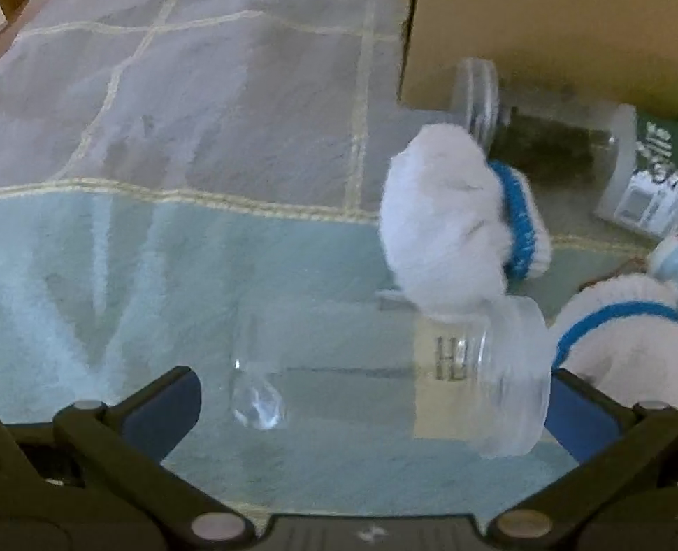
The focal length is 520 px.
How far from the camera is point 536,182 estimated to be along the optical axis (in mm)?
235

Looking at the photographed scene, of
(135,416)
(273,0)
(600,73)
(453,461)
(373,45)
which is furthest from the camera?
(273,0)

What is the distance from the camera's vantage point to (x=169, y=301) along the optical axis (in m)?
0.196

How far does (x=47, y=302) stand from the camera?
192 millimetres

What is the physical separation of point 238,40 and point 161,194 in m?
0.121

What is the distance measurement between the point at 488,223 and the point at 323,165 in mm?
88

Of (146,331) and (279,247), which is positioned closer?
(146,331)

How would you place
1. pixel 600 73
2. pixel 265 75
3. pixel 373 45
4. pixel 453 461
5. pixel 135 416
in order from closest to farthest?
pixel 135 416
pixel 453 461
pixel 600 73
pixel 265 75
pixel 373 45

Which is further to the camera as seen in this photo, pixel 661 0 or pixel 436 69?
pixel 436 69

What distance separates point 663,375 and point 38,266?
0.241 metres

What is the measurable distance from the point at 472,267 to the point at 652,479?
112mm

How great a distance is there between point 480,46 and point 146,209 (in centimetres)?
17.1

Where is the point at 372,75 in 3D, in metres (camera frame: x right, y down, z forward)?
(0.018, -0.111, 0.277)

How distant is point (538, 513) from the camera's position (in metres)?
0.061

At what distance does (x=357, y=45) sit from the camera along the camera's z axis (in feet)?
0.962

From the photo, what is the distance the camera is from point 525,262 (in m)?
0.190

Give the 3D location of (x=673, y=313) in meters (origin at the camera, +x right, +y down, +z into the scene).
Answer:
(0.120, 0.015, 0.160)

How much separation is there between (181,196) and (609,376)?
0.608 feet

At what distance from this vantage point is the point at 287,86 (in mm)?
265

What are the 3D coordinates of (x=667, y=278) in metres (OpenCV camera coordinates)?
(0.132, 0.003, 0.180)

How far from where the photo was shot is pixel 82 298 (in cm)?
19.3

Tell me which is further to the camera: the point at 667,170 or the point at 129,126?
the point at 129,126

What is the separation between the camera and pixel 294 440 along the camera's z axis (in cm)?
17.2
